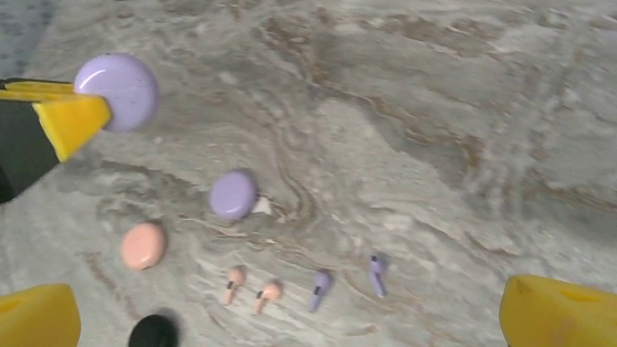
Quick one, camera's view: which side of the lilac disc near (x=232, y=195) is closer to the gripper, left or right? Answer: right
If the image is split into two equal columns numbered 0 and 1 from the left, which holds the pinkish disc near (x=143, y=245), column 1 or column 0? Answer: column 0
To slide the pinkish disc near (x=143, y=245) toward the centre of the photo, which side of it should I push, left or right? Answer: left
